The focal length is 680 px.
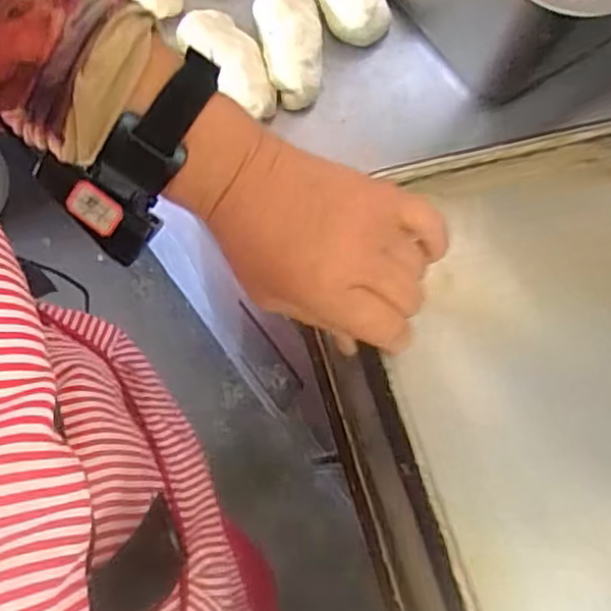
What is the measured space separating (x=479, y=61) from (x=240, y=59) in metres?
0.198

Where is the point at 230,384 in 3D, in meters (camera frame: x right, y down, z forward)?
(-0.147, 0.136, 1.289)

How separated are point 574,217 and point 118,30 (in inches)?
11.34

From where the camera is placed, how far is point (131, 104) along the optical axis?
0.302m

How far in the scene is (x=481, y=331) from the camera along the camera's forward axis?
0.398 m

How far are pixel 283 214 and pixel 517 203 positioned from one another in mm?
171

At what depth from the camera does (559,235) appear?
1.382 feet

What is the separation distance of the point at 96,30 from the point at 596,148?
310 millimetres

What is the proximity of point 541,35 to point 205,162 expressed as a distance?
28.5 cm

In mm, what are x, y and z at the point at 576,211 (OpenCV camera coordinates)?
(161, -61, 426)

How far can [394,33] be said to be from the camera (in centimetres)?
58.6

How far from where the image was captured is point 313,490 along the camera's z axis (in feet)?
4.188

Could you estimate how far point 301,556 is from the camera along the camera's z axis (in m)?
1.239

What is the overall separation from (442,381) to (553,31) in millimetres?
259

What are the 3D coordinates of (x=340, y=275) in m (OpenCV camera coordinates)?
(0.014, -0.016, 0.305)

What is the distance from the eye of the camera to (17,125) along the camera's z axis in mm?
317

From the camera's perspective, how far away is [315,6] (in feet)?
1.841

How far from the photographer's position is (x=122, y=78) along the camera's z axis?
0.970ft
